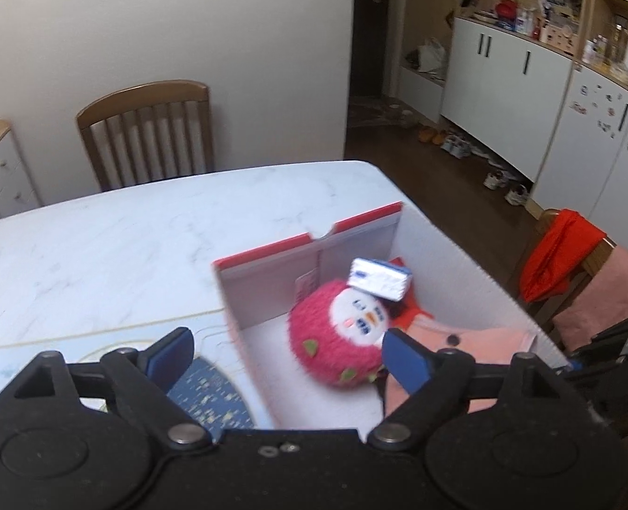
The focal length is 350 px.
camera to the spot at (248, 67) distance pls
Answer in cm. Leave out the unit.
104.7
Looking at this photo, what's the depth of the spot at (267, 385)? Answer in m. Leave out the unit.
0.313
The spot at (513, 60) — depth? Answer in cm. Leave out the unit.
157.4
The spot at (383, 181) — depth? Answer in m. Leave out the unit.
0.583
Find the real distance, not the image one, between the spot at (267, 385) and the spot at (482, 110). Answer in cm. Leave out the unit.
228.5
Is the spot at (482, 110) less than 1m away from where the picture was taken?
no
